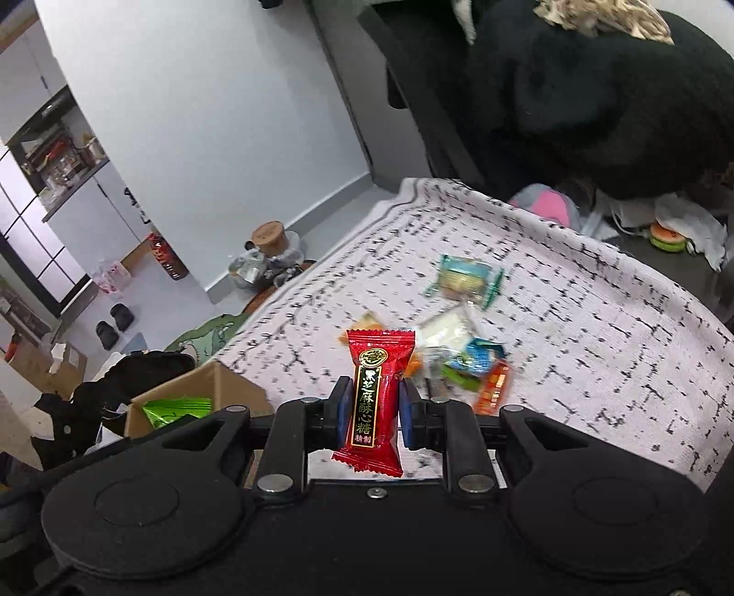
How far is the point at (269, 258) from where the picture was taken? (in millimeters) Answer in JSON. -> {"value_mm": 1268}
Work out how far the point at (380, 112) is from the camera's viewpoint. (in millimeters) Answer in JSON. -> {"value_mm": 1178}
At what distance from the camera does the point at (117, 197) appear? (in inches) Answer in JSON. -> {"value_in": 68.6}
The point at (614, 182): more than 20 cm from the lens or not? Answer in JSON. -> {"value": true}
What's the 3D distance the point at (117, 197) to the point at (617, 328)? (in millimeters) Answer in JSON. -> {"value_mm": 2574}
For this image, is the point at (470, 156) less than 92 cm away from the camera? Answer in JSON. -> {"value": true}
